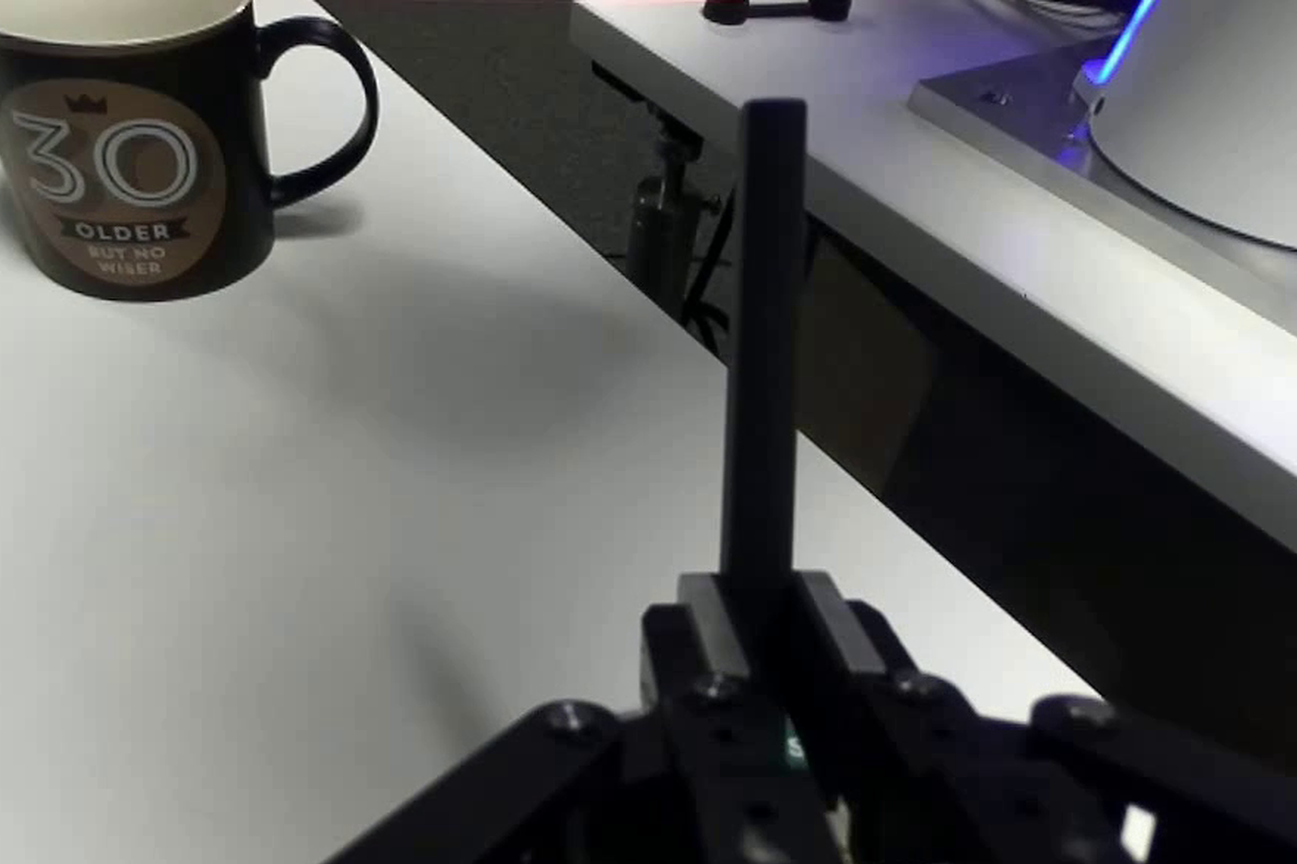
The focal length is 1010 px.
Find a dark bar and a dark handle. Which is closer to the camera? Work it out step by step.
Dark bar: pixel (772, 222), depth ~ 16.2 cm
Dark handle: pixel (346, 159), depth ~ 37.1 cm
Depths: 16.2 < 37.1
Closer: dark bar
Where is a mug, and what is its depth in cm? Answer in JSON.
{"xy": [117, 78], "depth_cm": 29.8}
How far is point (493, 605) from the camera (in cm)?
27.7
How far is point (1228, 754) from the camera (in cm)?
11.2
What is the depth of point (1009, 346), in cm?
39.3
